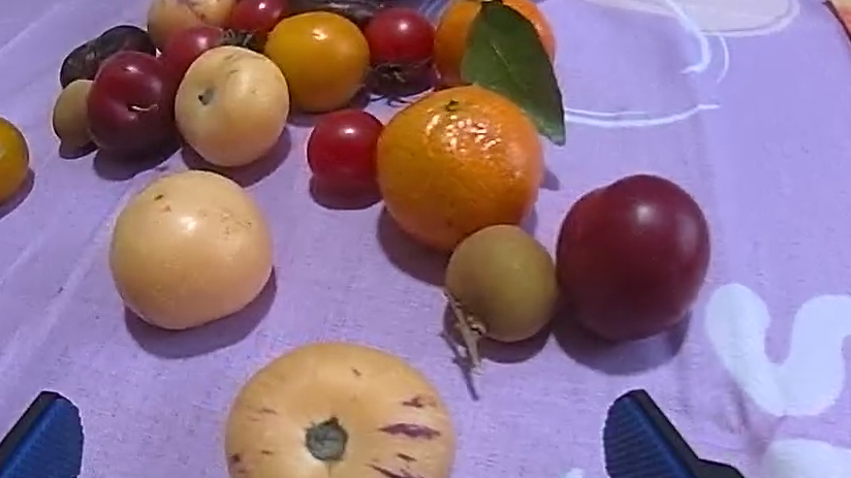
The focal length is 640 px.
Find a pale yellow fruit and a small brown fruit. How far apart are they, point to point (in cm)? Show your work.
Pale yellow fruit: pixel (191, 250), depth ≈ 15.8 cm
Small brown fruit: pixel (502, 281), depth ≈ 14.9 cm
Difference in the image plane ≈ 7.7 cm
Depth difference = 15.8 - 14.9 = 0.9 cm
Distance = √(difference in the image plane² + depth difference²) = √(7.7² + 0.9²) = 7.8 cm
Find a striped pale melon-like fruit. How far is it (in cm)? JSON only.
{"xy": [340, 448], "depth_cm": 11.6}
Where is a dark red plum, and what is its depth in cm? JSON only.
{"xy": [633, 255], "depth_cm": 13.5}
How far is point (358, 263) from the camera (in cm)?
18.8
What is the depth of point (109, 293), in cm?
19.2
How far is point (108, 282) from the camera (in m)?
0.20
